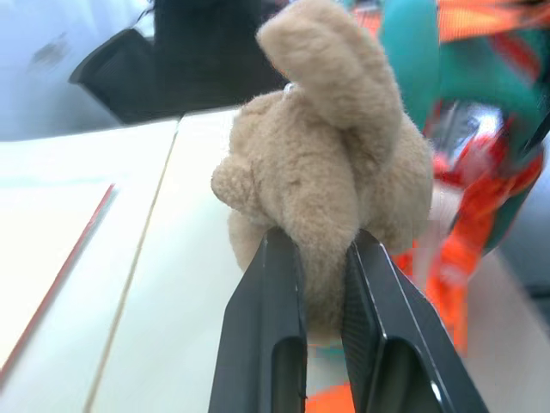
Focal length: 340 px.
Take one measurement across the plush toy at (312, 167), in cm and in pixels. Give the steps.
Physical span ≈ 6.6 cm
Edges: (234, 253), (393, 78)
Span in the image = √((393 − 234)² + (253 − 78)²) = 236 px
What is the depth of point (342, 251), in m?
0.075
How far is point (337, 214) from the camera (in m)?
0.075
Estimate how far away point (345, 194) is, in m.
0.078
